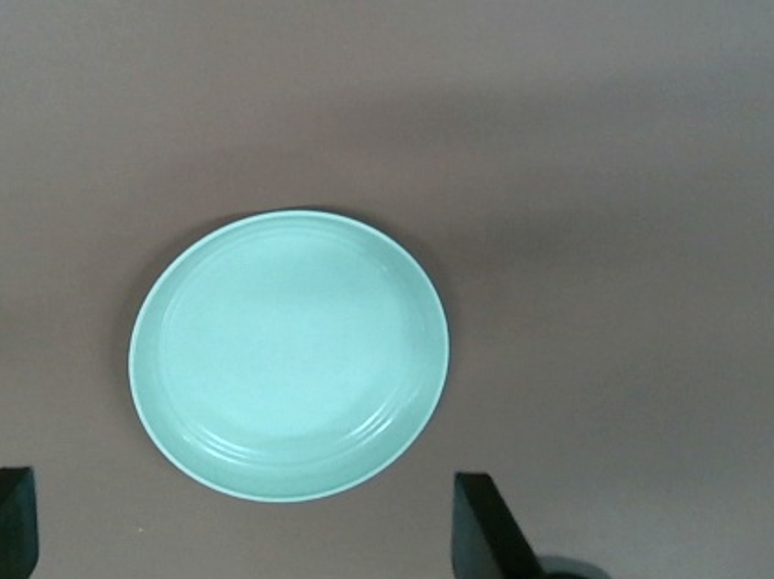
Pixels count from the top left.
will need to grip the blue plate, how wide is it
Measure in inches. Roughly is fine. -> 8
